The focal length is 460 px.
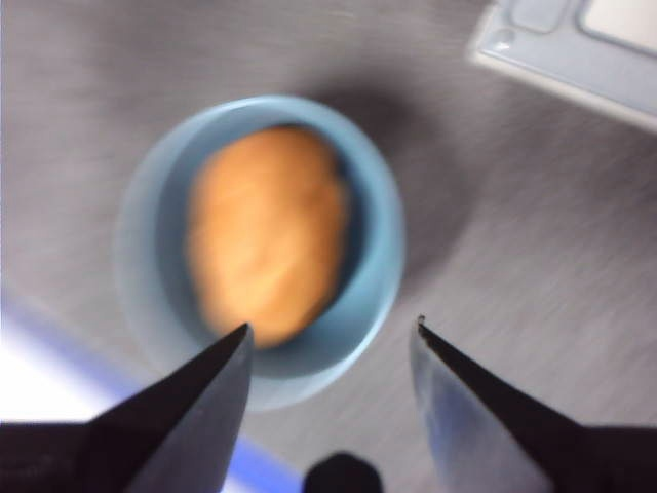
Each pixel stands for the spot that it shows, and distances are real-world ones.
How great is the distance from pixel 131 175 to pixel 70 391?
0.142 meters

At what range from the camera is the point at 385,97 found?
22.1cm

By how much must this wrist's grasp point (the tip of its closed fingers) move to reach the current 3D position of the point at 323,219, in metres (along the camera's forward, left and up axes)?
(0.059, 0.005, 0.037)

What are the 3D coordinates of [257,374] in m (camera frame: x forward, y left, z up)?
(0.198, 0.034, -0.055)

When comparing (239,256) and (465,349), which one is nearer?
(239,256)

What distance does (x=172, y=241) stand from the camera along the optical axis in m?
0.217

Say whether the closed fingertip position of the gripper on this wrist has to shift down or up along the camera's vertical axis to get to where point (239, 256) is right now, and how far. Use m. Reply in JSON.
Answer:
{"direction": "up", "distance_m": 0.021}

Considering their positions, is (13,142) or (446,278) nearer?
(446,278)

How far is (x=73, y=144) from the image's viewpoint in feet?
0.913

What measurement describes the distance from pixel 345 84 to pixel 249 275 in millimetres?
106

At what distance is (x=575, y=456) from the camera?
0.061m

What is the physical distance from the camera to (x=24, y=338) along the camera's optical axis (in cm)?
29.7

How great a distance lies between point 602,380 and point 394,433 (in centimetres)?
9.8

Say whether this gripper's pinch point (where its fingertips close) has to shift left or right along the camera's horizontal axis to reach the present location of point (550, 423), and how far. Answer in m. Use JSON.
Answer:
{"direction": "right", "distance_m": 0.037}

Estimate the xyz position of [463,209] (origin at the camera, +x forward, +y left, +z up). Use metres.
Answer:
(0.214, -0.059, 0.017)

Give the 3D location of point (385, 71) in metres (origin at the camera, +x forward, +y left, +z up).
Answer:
(0.221, -0.023, 0.083)

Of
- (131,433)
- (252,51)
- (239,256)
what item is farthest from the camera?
(252,51)

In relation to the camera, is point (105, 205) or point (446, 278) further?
point (105, 205)

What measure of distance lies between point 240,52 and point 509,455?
0.750 ft

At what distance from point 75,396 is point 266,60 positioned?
0.763 ft

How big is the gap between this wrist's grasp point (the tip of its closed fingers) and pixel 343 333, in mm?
69

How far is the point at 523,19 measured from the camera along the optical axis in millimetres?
201

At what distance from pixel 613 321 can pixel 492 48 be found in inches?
5.12

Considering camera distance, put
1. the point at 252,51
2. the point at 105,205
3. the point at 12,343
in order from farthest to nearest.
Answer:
the point at 12,343 → the point at 105,205 → the point at 252,51

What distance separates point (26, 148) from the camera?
28.9cm

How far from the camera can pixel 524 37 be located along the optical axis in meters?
0.201

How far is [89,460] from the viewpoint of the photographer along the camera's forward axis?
5.5 cm
